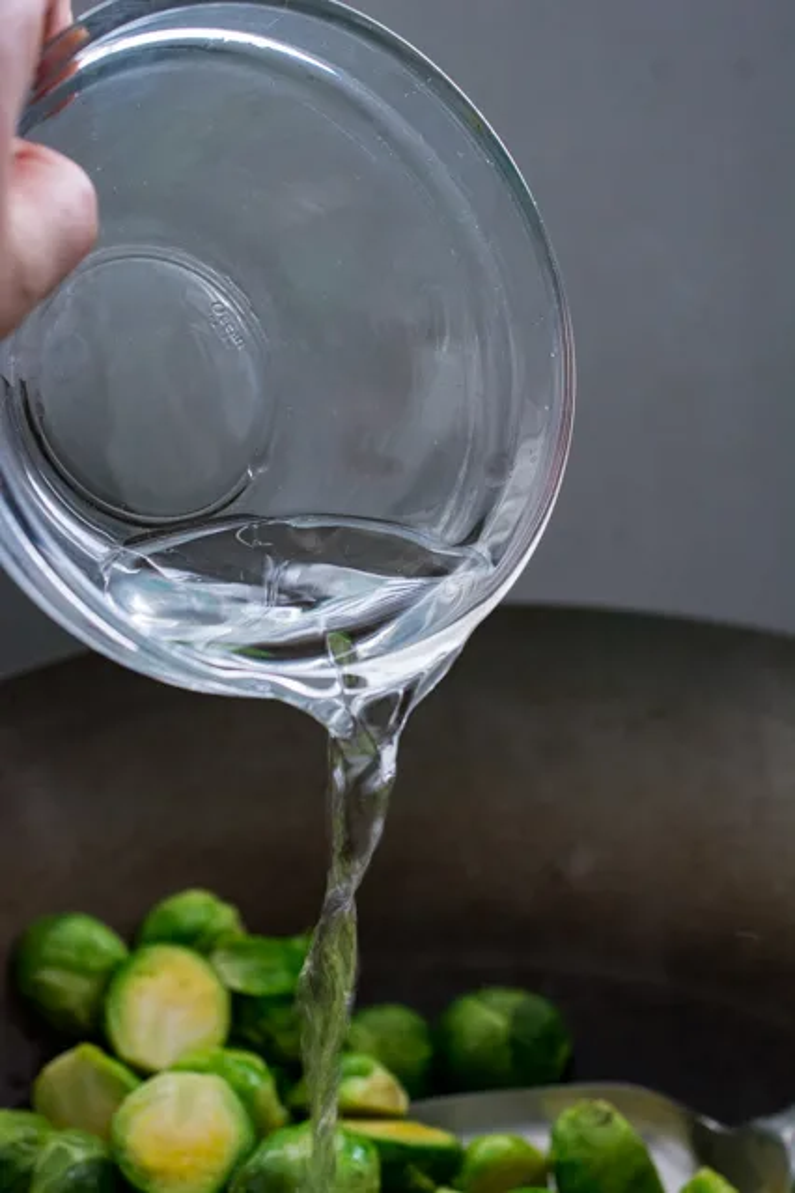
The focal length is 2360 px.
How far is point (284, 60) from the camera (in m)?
0.49
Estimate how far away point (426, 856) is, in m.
0.66
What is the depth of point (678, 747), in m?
0.66
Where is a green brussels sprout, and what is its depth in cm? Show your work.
Location: (502, 1040)
Edges: (439, 1044), (570, 1038)
Size in pixels = √((570 - 439)² + (1044 - 1038)²) = 131 px
Real size ≈ 3.5 cm
Distance = focal length · real size / size in pixels = 2360 · 3.5 / 131 = 63.1 cm
